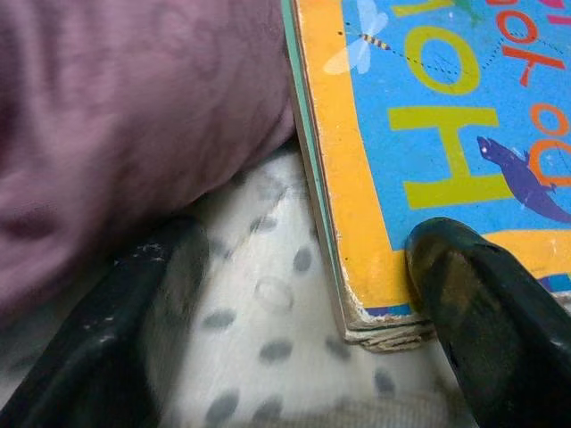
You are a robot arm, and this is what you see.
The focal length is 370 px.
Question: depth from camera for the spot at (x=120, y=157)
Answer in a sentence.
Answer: From the lens, the spot at (x=120, y=157) is about 0.064 metres away.

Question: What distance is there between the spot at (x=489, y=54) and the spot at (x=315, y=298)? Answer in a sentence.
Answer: The straight-line distance between the spot at (x=489, y=54) and the spot at (x=315, y=298) is 0.111 metres.

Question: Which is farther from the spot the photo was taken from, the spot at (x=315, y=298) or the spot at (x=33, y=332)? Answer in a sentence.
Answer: Measured from the camera, the farther of the spot at (x=315, y=298) and the spot at (x=33, y=332) is the spot at (x=315, y=298).

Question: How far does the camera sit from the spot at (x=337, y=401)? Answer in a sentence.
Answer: The spot at (x=337, y=401) appears at a camera distance of 0.096 metres.

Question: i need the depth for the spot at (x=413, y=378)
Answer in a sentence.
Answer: The spot at (x=413, y=378) appears at a camera distance of 0.102 metres.

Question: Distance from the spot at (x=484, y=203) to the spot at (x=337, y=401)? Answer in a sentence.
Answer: Taking depth into account, the spot at (x=337, y=401) and the spot at (x=484, y=203) are 0.074 metres apart.

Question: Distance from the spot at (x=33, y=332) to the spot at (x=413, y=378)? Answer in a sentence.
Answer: The 3D distance between the spot at (x=413, y=378) and the spot at (x=33, y=332) comes to 0.096 metres.

